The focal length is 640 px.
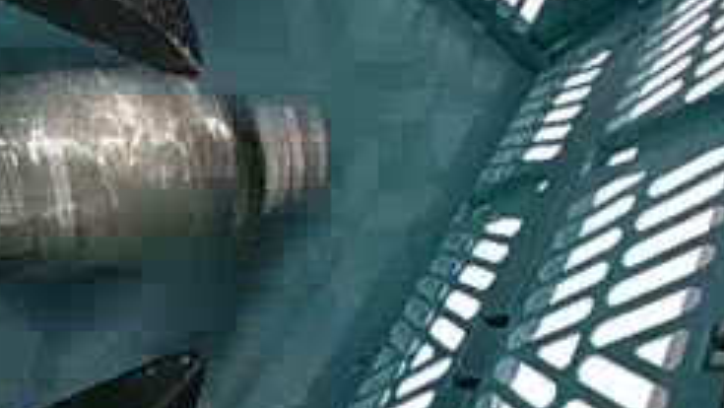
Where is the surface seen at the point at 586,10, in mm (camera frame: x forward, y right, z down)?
(336, 122, -105)

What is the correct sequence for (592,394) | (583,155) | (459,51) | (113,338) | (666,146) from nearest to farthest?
(592,394)
(666,146)
(583,155)
(113,338)
(459,51)

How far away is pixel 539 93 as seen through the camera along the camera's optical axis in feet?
1.156

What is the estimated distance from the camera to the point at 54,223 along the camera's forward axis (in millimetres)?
213

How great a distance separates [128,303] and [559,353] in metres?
0.181

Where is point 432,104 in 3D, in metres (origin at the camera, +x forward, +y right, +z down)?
(0.359, 0.041, -0.056)

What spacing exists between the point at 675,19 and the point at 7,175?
25.8 centimetres

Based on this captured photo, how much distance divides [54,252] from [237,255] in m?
0.093

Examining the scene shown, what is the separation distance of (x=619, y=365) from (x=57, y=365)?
213 mm

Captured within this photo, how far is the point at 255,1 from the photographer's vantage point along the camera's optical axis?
0.330 m

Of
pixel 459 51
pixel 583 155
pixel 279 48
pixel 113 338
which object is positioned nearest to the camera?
pixel 583 155

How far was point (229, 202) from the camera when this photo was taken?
245 mm

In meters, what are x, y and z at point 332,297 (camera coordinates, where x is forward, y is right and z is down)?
(0.313, -0.013, 0.045)

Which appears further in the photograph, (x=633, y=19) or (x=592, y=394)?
(x=633, y=19)

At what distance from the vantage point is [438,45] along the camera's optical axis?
37.0cm

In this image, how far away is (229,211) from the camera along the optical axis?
9.72 inches

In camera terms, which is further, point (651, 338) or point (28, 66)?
point (28, 66)

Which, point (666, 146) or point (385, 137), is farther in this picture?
point (385, 137)

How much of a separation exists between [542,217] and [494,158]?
0.341 feet

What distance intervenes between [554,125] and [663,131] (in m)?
0.086

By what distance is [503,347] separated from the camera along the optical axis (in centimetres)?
20.6

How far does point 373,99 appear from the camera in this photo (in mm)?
345

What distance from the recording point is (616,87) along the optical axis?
0.263 m
